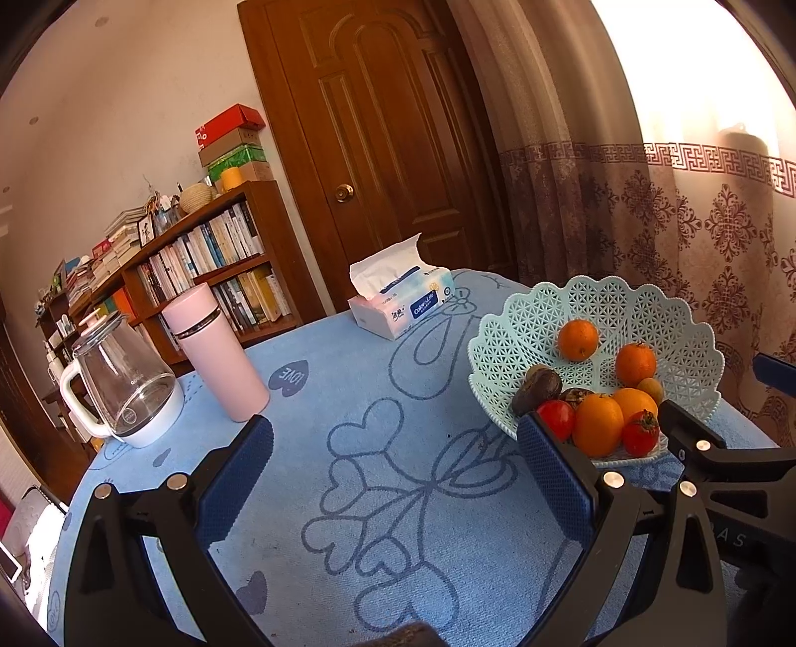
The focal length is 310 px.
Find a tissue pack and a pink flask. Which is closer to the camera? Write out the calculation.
Tissue pack: at (403, 304), depth ≈ 39.0 cm
Pink flask: at (214, 354), depth ≈ 29.2 cm
Comparison: 29.2 < 39.0
Answer: pink flask
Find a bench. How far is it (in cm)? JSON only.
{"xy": [398, 498], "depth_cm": 19.6}
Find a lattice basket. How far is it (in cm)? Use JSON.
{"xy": [538, 324], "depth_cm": 28.4}
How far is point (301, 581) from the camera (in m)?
0.148
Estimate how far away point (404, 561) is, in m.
0.152
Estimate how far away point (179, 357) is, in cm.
122.4
